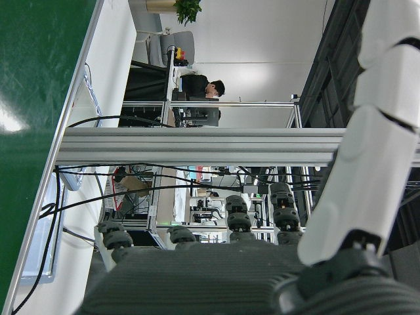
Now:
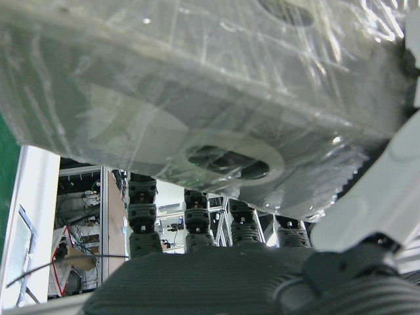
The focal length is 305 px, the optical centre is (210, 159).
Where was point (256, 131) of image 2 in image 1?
out of view
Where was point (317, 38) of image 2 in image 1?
out of view
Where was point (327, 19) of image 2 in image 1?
out of view
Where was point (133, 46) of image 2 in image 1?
out of view
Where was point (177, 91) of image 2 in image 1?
out of view
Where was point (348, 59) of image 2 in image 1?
out of view
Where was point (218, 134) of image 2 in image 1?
out of view
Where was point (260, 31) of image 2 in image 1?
out of view
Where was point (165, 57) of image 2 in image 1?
out of view
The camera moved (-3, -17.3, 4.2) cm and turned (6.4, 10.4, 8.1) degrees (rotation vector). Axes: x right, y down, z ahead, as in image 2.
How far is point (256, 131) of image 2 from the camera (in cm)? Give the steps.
Match in image 1: out of view, so can't triangulate
Depth ≈ 11.6 cm
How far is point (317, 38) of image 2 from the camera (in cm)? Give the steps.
Match in image 1: out of view, so can't triangulate
Depth ≈ 12.0 cm
